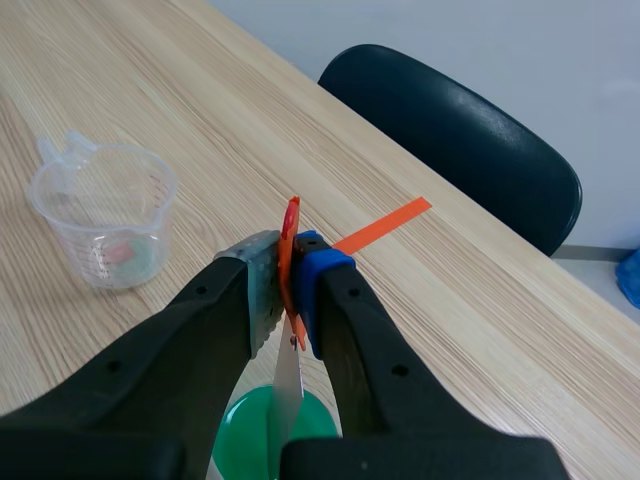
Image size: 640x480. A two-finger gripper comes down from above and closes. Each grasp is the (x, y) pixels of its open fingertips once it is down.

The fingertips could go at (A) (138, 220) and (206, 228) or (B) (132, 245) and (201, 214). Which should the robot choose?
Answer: A

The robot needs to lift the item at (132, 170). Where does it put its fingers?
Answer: [[17, 213], [82, 215]]

